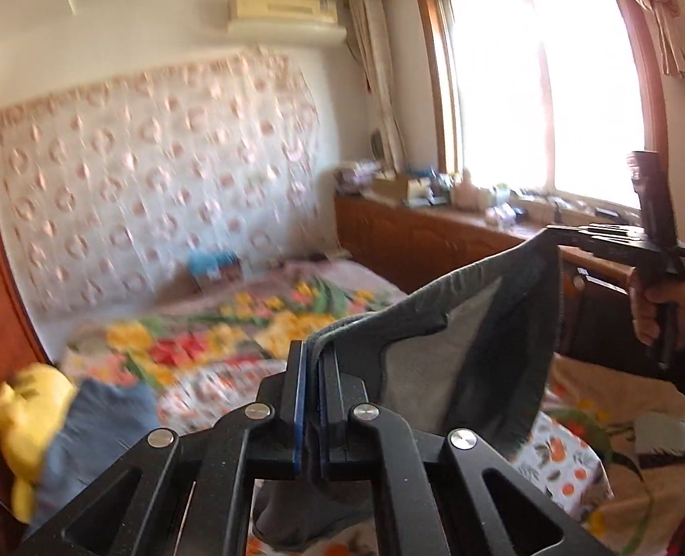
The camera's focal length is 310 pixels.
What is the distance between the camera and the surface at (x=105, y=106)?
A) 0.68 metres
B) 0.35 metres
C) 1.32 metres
C
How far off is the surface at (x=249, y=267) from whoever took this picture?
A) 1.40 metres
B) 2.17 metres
B
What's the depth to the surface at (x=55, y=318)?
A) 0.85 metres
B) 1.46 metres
B
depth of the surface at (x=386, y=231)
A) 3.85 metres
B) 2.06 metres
B
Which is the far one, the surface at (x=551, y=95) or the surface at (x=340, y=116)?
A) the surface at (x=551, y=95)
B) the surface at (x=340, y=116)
B
